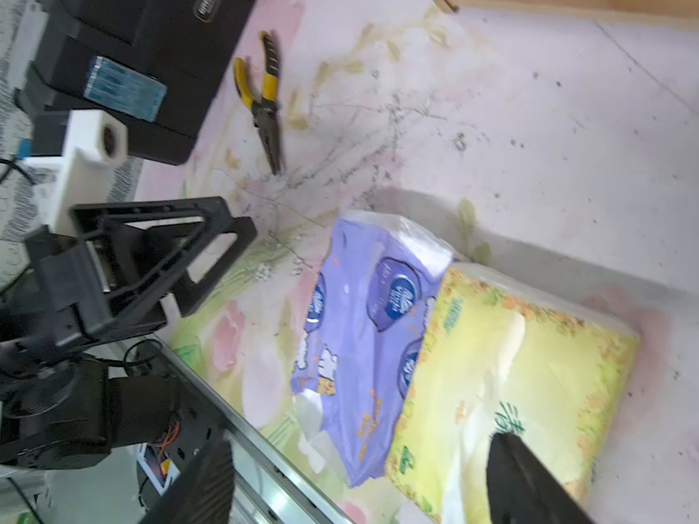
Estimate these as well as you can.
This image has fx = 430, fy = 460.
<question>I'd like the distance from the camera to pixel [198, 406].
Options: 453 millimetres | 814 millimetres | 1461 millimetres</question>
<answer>453 millimetres</answer>
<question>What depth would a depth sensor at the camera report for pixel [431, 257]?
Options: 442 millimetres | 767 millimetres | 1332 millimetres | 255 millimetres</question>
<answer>255 millimetres</answer>
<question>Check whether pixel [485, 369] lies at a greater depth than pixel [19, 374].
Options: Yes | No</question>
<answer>No</answer>
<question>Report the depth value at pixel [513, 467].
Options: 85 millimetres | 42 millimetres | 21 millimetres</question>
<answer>85 millimetres</answer>
